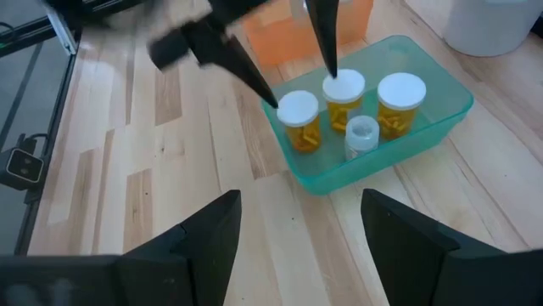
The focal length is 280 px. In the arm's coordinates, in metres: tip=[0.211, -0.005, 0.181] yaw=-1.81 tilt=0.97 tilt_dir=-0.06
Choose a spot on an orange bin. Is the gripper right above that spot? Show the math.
Orange bin: at (277, 28)
Where the gripper would land: (334, 282)
Error right in the image ≈ -0.037 m
Error up in the image ≈ 0.311 m
Image right, in the arm's axes = (cos(yaw), sin(yaw)) = (cos(-1.81), sin(-1.81)) = (-0.237, -0.972)
Image up, in the arm's axes = (-sin(yaw), cos(yaw)) = (0.972, -0.237)
Move = error right × image right + error up × image up = -0.037 × (-0.237, -0.972) + 0.311 × (0.972, -0.237) = (0.311, -0.038) m
Goal = tip + move = (0.211, -0.005) + (0.311, -0.038) = (0.522, -0.043) m
Distance to move = √(0.311² + (-0.038)²) = 0.313 m
Lined up (within 0.02 m)? 0.313 ≥ 0.02, so no
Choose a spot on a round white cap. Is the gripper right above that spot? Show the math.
Round white cap: at (344, 87)
Where the gripper would land: (334, 282)
Error right in the image ≈ 0.035 m
Error up in the image ≈ 0.177 m
Image right, in the arm's axes = (cos(yaw), sin(yaw)) = (cos(-1.81), sin(-1.81)) = (-0.237, -0.972)
Image up, in the arm's axes = (-sin(yaw), cos(yaw)) = (0.972, -0.237)
Move = error right × image right + error up × image up = 0.035 × (-0.237, -0.972) + 0.177 × (0.972, -0.237) = (0.164, -0.076) m
Goal = tip + move = (0.211, -0.005) + (0.164, -0.076) = (0.375, -0.081) m
Distance to move = √(0.164² + (-0.076)²) = 0.181 m
Lined up (within 0.02 m)? 0.181 ≥ 0.02, so no
